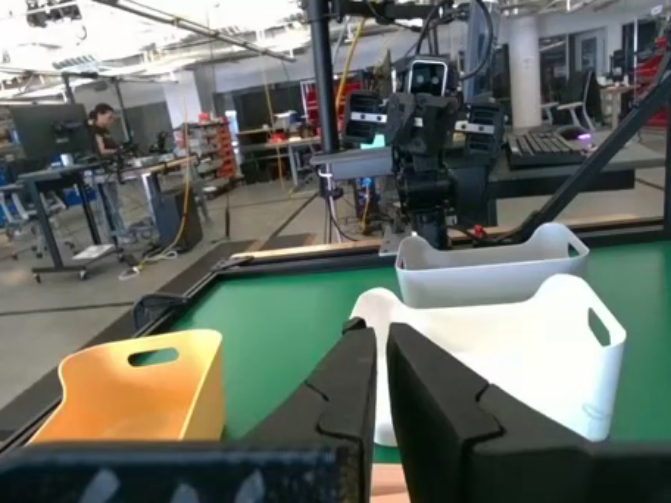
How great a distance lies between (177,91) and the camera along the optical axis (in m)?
5.288

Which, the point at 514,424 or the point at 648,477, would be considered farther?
the point at 514,424

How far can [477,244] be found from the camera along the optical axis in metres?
0.777

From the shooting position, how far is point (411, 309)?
48.3cm

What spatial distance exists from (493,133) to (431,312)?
9.88 inches

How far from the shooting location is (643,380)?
0.408 meters

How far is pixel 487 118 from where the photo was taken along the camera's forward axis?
0.586 metres

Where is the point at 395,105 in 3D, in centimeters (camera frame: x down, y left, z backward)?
(-17.9, -7.3, -58.8)

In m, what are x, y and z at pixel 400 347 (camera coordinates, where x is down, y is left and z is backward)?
(0.018, -0.012, -0.090)

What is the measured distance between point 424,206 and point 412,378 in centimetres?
68.6

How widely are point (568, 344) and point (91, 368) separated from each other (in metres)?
0.453

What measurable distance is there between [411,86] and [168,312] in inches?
18.62

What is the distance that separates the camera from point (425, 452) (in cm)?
7.4

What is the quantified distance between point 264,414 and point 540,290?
29.1 centimetres

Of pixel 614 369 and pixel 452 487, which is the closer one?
pixel 452 487

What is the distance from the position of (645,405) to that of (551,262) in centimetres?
16.5

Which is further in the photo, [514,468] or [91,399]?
[91,399]

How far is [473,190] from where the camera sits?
0.729 metres

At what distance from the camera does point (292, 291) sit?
0.737m

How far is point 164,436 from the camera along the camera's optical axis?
43.6 cm

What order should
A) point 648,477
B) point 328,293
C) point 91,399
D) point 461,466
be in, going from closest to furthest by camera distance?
point 648,477 < point 461,466 < point 91,399 < point 328,293

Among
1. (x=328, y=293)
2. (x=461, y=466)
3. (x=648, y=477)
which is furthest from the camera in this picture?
(x=328, y=293)

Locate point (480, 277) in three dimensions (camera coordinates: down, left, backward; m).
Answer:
(0.028, -0.156, -0.513)
